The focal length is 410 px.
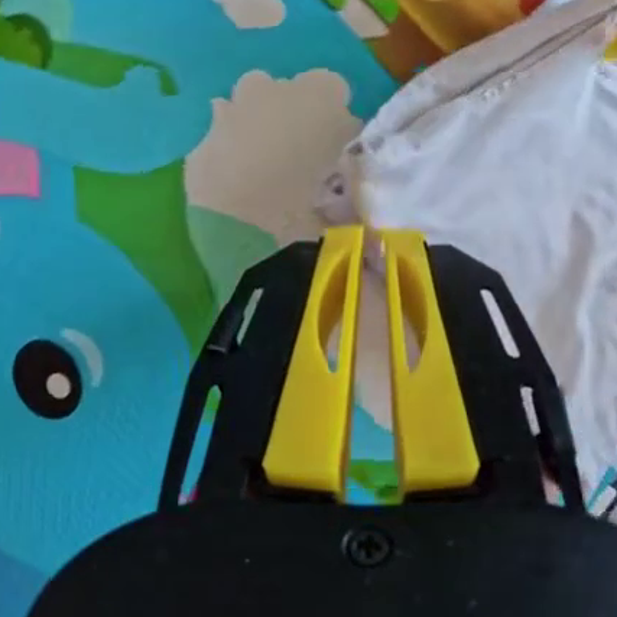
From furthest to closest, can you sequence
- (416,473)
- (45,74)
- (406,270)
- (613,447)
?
1. (613,447)
2. (45,74)
3. (406,270)
4. (416,473)

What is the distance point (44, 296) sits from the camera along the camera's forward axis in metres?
0.222

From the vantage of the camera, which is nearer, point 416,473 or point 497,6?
point 416,473

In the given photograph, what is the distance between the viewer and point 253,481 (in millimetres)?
70

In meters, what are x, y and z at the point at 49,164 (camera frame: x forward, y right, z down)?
(0.218, -0.164, -0.080)

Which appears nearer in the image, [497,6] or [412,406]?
[412,406]

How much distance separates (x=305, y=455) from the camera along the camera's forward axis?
70 mm

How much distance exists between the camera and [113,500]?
233 mm

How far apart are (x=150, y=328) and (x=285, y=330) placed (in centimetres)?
16.6

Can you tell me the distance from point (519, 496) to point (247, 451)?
46 mm

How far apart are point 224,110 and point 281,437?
219 mm

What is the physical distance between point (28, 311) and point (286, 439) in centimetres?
22.3

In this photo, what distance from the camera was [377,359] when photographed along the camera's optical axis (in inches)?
9.80

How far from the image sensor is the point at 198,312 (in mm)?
236

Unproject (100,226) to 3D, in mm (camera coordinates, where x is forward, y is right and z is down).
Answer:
(225, -125, -43)

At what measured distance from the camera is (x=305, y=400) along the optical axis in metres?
0.078

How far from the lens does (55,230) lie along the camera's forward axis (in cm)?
22.1

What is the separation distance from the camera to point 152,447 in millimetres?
235

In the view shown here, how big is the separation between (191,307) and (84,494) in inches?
5.60

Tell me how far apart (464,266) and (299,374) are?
5.0 centimetres

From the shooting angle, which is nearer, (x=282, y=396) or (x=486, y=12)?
(x=282, y=396)

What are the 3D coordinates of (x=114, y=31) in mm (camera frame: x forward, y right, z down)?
(217, -139, -175)

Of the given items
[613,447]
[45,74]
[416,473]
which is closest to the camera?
[416,473]
